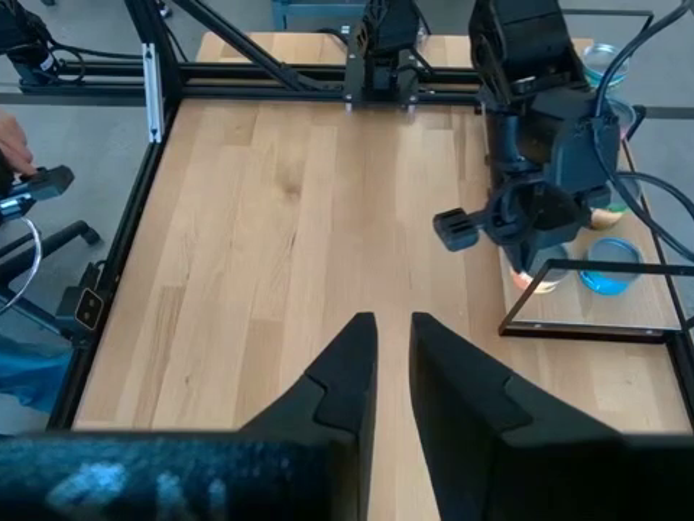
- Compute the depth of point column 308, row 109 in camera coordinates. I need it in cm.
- About 80.9 centimeters from the camera.
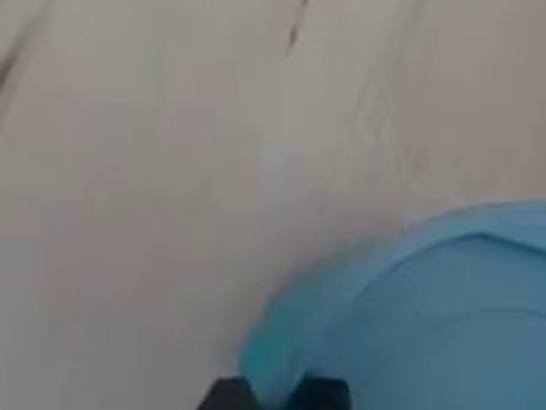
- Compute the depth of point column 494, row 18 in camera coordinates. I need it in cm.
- About 13.6 centimeters from the camera.
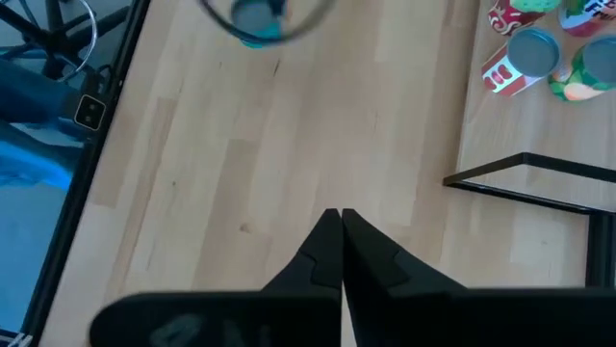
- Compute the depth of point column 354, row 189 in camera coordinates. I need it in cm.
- About 45.2 centimeters from the camera.
